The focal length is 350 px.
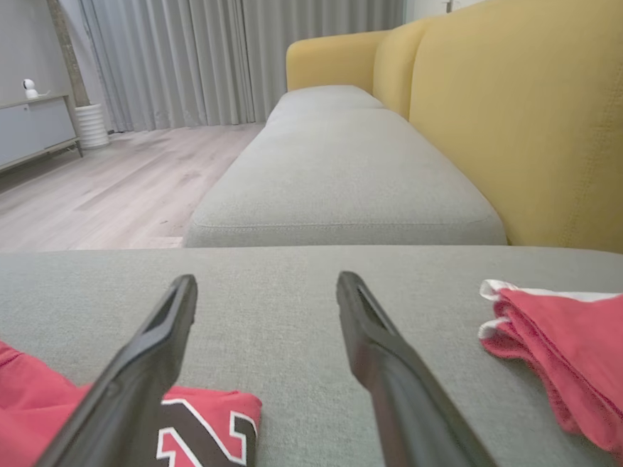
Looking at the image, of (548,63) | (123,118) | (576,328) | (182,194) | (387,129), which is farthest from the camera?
(123,118)

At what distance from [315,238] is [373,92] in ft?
7.39

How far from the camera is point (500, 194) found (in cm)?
68.3

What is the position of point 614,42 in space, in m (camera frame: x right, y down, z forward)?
(0.361, -0.228, 0.462)

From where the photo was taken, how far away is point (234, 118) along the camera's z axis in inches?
143.73

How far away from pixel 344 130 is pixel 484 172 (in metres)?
0.44

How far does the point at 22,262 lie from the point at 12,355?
0.29m

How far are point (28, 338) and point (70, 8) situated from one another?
411.9 cm

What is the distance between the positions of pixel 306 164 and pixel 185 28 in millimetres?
3348

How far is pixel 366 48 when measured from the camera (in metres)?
2.54

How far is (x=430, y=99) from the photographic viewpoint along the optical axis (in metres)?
1.21

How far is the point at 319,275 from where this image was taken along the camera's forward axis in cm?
36.4

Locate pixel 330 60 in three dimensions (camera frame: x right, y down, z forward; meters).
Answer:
(0.128, -1.245, 2.633)

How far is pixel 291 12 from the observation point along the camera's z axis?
10.652ft

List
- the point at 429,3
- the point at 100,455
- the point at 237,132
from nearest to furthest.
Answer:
the point at 100,455
the point at 429,3
the point at 237,132

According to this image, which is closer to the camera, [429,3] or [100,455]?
[100,455]

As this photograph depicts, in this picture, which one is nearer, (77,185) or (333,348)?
(333,348)

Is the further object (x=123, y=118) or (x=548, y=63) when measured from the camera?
(x=123, y=118)

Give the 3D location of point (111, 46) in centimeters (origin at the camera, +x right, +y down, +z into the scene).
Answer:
(-201.9, -191.3, 338.7)

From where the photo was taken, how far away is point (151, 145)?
2944 millimetres

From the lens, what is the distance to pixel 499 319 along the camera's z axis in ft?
0.88

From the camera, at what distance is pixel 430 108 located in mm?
1200

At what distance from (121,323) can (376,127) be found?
0.98 meters
